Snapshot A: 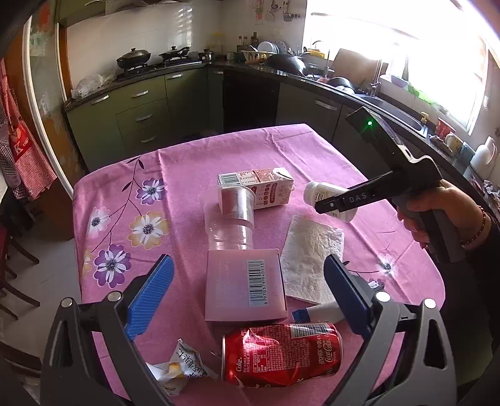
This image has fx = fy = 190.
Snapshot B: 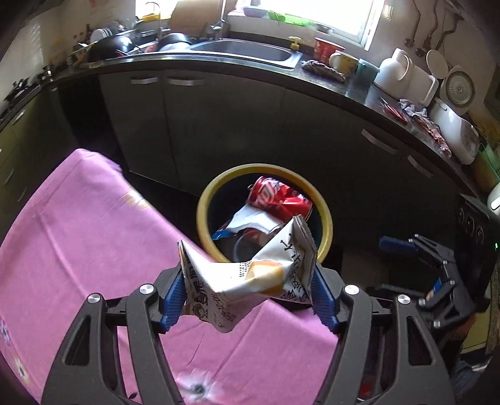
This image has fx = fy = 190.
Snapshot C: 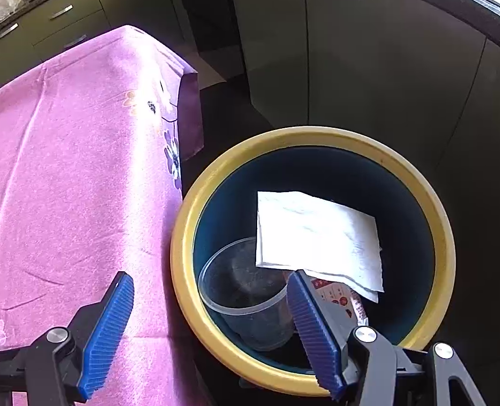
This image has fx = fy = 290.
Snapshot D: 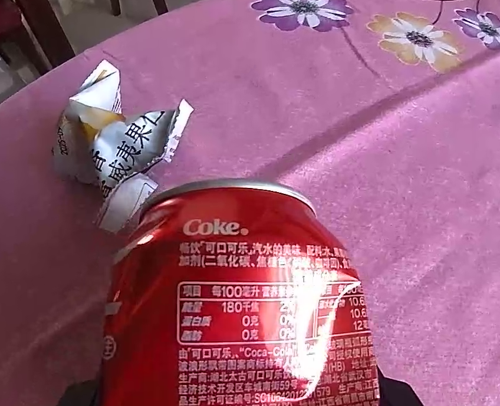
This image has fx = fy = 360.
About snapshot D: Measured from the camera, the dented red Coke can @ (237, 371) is 2.7 inches away.
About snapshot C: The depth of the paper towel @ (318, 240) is 9.0 inches.
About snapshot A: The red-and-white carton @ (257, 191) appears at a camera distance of 11.1 inches.
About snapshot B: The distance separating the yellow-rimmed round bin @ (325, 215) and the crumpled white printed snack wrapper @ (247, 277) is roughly 11.2 inches.
